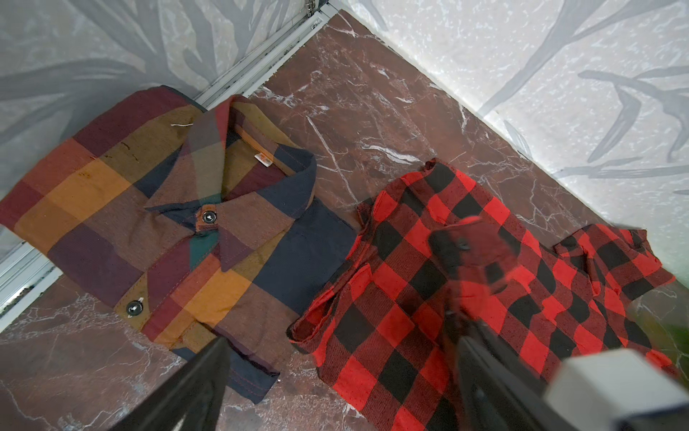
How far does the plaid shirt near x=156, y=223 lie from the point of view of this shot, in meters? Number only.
0.236
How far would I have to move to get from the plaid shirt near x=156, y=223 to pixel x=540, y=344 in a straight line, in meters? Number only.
0.522
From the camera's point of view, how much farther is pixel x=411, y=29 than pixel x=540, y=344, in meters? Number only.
0.091
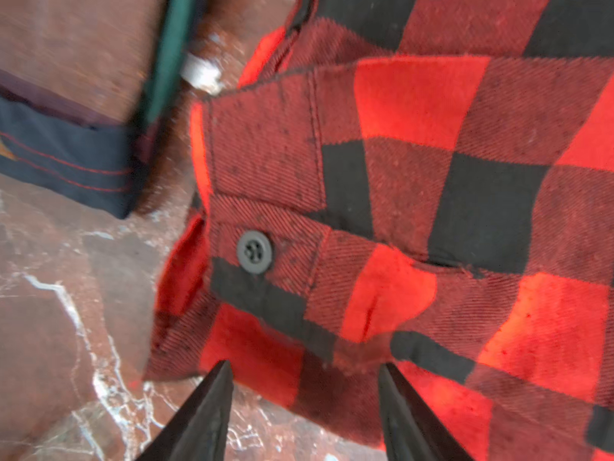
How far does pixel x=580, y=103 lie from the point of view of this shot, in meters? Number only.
0.083
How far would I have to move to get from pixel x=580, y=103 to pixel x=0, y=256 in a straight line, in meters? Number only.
0.242
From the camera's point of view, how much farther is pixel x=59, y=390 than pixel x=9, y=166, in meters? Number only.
0.022
